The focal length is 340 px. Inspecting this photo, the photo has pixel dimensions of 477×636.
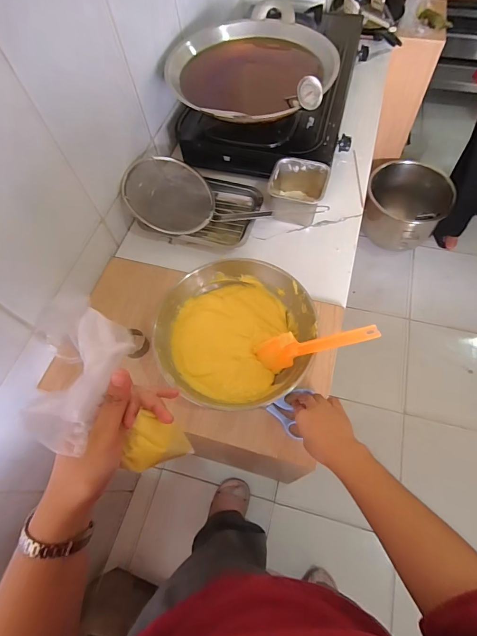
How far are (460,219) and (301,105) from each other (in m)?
1.143

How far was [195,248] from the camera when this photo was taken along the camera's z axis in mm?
753

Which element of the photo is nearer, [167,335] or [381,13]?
[167,335]

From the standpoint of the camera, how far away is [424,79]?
43.92 inches

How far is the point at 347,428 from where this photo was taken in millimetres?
463

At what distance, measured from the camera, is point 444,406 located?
1192mm

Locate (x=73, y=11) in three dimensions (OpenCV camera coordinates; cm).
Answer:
(-23.9, -44.8, 50.6)

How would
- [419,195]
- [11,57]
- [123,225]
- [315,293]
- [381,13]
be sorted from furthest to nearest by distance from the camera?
[419,195], [381,13], [123,225], [315,293], [11,57]

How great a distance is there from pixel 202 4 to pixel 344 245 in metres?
0.714

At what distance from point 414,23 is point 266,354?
118.7 centimetres

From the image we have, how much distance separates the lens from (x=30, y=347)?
59.5 cm

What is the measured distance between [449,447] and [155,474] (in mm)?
1003

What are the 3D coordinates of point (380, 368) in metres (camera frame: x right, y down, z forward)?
(0.577, 0.205, 1.369)

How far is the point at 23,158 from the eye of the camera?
48.8 centimetres

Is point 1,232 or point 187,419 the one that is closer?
point 1,232

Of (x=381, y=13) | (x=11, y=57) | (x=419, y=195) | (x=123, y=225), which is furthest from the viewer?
(x=419, y=195)

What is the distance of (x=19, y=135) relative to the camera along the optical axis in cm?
47.4

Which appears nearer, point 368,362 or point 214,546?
point 214,546

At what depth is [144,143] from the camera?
0.767 metres

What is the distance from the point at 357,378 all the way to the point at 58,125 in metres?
1.293

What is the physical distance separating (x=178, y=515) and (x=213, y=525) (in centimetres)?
19.8

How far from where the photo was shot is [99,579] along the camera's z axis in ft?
3.519

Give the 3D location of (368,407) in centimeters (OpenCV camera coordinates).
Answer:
(51.7, 35.4, 134.2)
